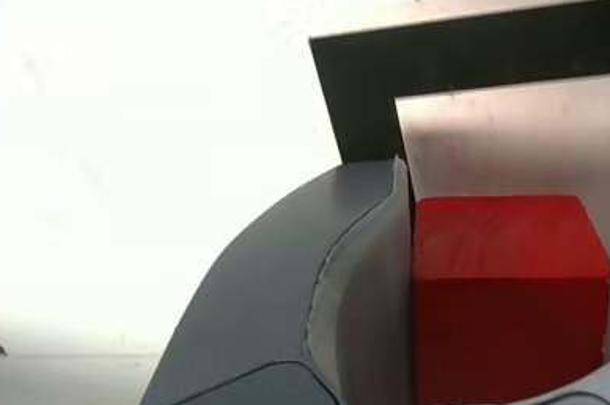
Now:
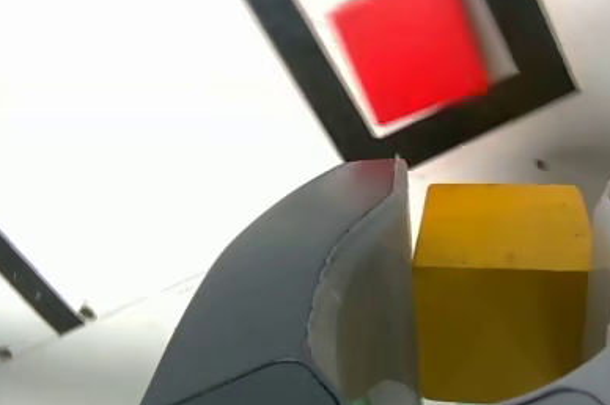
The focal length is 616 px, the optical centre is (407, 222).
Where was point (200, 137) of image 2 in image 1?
[204, 230]
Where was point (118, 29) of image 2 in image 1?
[127, 75]
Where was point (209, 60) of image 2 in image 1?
[248, 154]
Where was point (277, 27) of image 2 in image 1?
[358, 150]
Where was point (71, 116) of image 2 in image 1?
[27, 151]
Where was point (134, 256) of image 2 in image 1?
[75, 316]
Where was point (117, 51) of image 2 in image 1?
[116, 100]
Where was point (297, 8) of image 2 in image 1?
[395, 139]
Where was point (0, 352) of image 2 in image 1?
out of view
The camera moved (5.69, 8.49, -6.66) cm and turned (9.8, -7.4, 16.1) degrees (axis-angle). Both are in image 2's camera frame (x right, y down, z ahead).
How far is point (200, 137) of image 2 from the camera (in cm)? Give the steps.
Match in image 1: (204, 230)
Lens distortion: small
With the camera's turn undone = (204, 230) rotated by (-9.8, 7.4, -16.1) degrees = (309, 378)
Disparity in y = 378 − 137 = 241 px
Pixels from centre = 378 − 222 = 156 px
Depth = (focal length × move down − pixels from centre × move ahead) / disparity = (616 × 8.49 − 156 × (-6.66)) / 241 = (5229.84 − (-1038.96)) / 241 = 6268.8 / 241 = 26.0 cm
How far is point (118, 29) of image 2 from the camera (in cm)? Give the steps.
Match in image 1: (127, 75)
Lens distortion: small
With the camera's turn undone = (127, 75) rotated by (-9.8, 7.4, -16.1) degrees = (208, 253)
Disparity in y = 253 − 29 = 224 px
Pixels from centre = 253 − 222 = 31 px
Depth = (focal length × move down − pixels from centre × move ahead) / disparity = (616 × 8.49 − 31 × (-6.66)) / 224 = (5229.84 − (-206.46)) / 224 = 5436.3 / 224 = 24.3 cm
